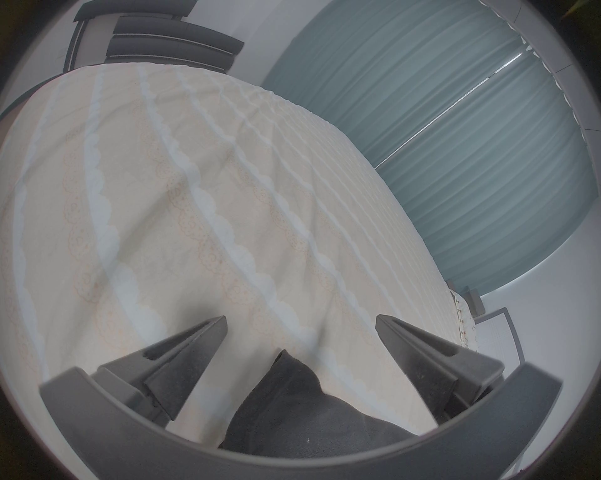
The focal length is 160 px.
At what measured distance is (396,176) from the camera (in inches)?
46.39

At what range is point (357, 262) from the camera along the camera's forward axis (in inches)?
9.01

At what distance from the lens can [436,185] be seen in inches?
40.49

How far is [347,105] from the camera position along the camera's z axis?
1.135 metres

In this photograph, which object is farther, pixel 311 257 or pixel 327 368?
pixel 311 257

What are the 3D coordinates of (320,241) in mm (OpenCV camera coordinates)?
(25, 2, 194)

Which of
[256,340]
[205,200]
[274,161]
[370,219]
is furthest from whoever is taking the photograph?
[370,219]

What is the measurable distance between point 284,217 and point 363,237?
0.172m

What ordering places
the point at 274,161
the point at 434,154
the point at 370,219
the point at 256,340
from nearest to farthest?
the point at 256,340, the point at 274,161, the point at 370,219, the point at 434,154

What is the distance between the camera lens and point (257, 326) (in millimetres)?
103

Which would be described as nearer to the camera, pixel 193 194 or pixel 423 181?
pixel 193 194

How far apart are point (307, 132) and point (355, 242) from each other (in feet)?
1.140

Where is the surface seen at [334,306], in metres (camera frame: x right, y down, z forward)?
(0.036, 0.068, 0.158)

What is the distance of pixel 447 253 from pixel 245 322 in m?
1.756

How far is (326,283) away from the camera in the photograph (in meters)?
0.167

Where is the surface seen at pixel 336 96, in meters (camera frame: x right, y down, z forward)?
(0.328, -1.291, 1.139)

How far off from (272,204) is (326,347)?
0.150 m

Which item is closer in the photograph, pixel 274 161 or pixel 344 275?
pixel 344 275

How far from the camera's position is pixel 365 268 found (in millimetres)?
236

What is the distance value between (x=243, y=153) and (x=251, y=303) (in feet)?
0.574

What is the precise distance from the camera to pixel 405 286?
31.7cm

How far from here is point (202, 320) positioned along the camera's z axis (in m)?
0.084

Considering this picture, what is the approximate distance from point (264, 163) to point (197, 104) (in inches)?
5.88
